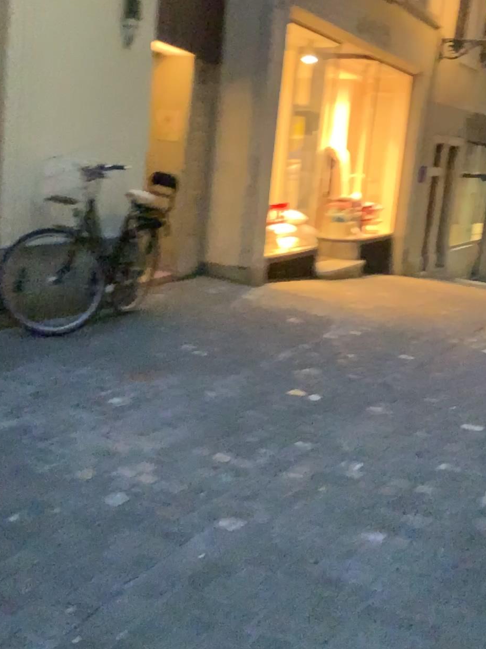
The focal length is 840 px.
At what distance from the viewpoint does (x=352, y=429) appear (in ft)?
13.7

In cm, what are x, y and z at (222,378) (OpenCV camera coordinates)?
(-12, 31, 488)

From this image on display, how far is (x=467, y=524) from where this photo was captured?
10.4ft

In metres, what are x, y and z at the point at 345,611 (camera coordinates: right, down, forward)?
(0.30, 0.83, 2.49)

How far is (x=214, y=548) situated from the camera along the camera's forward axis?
9.22 feet

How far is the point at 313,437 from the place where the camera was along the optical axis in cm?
402

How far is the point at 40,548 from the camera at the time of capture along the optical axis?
2685mm

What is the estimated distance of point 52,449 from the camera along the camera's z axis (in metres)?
3.49

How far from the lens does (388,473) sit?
11.9ft

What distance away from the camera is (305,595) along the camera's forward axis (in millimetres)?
2562

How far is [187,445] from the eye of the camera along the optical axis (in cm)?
374

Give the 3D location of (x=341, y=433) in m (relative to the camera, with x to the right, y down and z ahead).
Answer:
(0.47, 0.53, 4.12)
